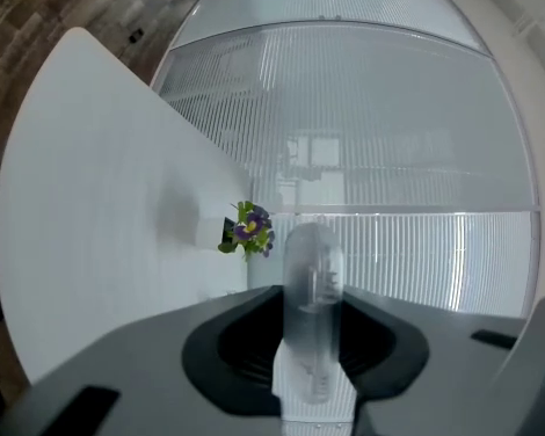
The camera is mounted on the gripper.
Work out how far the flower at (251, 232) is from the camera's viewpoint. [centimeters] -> 33.6 centimetres.
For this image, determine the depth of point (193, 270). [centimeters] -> 36.2 centimetres.
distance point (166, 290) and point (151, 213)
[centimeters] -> 13.6 centimetres.
